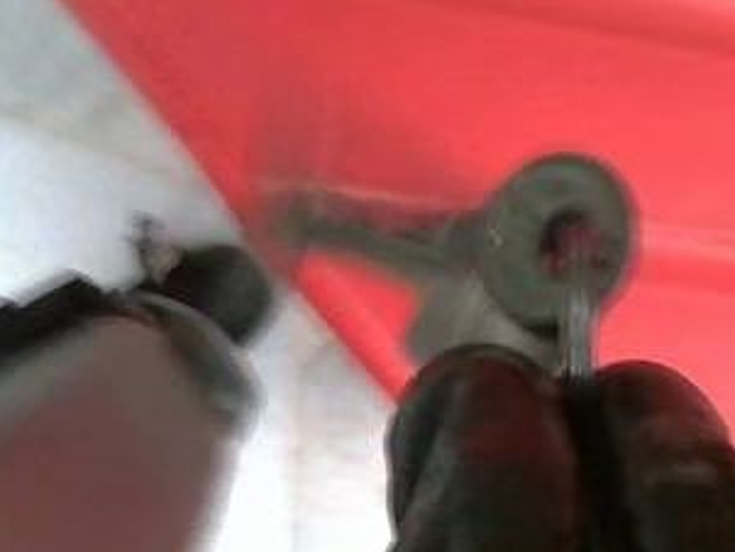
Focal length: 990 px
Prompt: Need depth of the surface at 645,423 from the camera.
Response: Approx. 7.5 cm.

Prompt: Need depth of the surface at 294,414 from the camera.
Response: Approx. 65.3 cm.

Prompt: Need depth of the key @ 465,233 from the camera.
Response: Approx. 11.6 cm.

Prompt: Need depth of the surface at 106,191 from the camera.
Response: Approx. 64.1 cm.

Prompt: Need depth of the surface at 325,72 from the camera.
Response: Approx. 20.4 cm.

